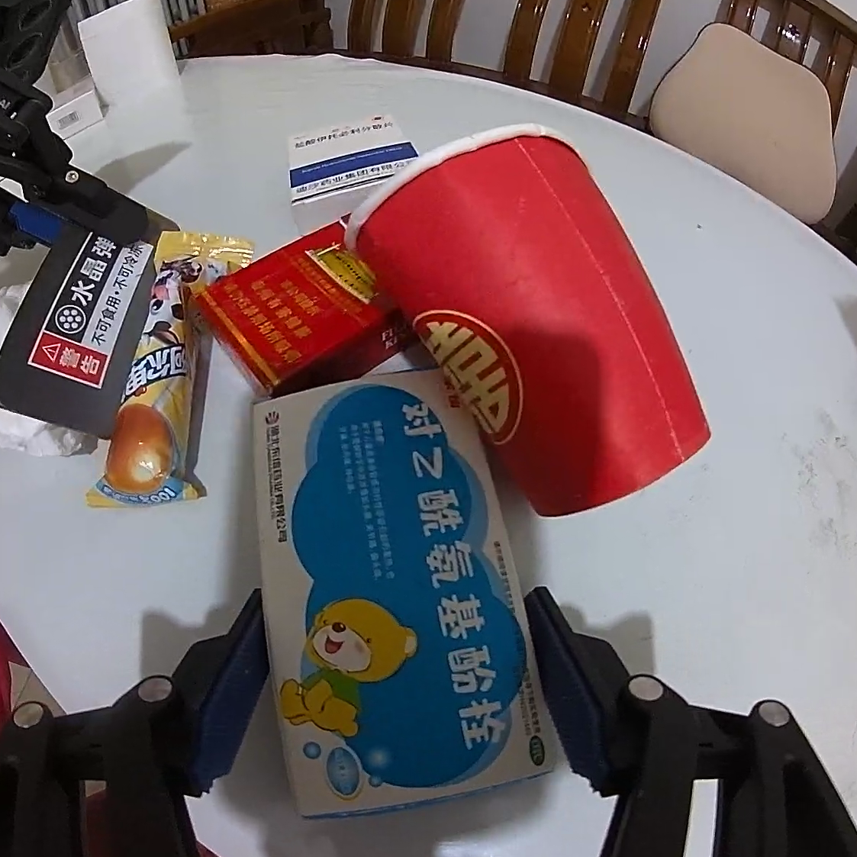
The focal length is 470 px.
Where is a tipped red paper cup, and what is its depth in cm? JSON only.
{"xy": [526, 327], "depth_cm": 8.6}
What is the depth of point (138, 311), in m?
0.133
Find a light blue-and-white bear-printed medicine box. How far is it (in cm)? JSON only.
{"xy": [404, 595], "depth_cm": 10.1}
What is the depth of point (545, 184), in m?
0.080
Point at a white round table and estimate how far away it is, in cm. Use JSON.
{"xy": [748, 603], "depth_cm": 12.0}
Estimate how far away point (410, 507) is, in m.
0.109
